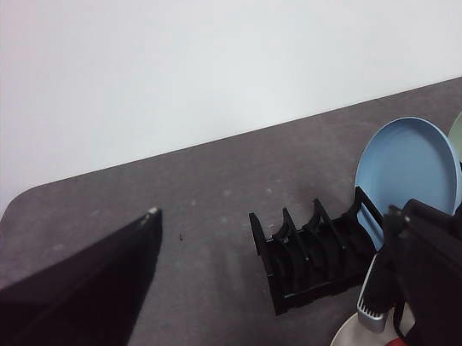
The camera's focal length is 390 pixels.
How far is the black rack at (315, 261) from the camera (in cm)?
56.9
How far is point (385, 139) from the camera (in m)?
0.595
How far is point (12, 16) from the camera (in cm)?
69.3
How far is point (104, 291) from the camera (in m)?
0.094
